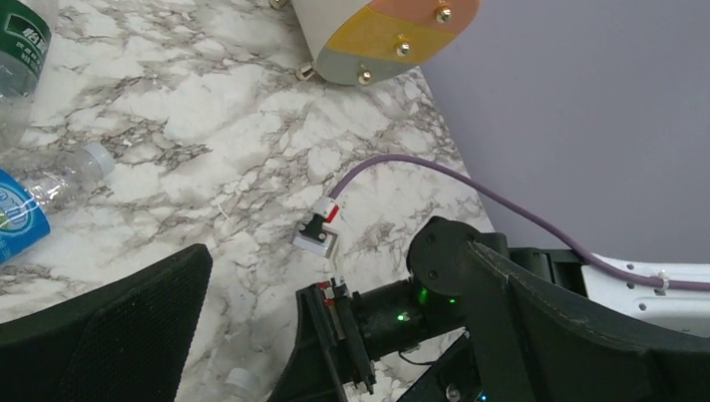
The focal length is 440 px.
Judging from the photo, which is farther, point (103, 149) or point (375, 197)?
point (375, 197)

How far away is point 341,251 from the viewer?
590mm

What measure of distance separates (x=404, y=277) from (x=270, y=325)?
0.247 meters

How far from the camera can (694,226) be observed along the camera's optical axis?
0.716m

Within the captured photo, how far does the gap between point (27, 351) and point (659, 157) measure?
0.876 meters

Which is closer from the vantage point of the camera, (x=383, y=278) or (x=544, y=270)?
(x=544, y=270)

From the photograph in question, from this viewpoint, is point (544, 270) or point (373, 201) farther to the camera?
point (373, 201)

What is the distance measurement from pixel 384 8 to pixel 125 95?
30.9 cm

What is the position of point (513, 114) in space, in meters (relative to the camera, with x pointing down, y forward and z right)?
(-0.172, 0.862, 0.316)

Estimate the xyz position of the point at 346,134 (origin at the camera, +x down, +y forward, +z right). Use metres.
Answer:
(-0.104, 0.682, -0.013)

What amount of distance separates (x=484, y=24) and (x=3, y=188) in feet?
2.726

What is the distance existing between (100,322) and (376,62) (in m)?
0.610

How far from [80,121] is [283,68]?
0.295 m

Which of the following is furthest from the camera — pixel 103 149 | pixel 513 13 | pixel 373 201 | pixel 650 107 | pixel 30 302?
pixel 513 13

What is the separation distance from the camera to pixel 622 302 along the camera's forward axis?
342 millimetres

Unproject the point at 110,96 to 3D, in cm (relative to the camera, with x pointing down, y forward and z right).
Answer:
(-10.7, 44.3, -25.1)

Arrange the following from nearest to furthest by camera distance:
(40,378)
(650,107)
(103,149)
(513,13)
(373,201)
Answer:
(40,378) → (103,149) → (373,201) → (650,107) → (513,13)

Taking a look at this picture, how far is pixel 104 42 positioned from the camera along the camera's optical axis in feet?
1.503

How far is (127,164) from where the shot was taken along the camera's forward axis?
432 millimetres

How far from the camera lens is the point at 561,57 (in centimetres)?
79.0

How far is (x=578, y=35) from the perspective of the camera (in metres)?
0.767

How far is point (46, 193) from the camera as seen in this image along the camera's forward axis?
362mm

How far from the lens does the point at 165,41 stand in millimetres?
511
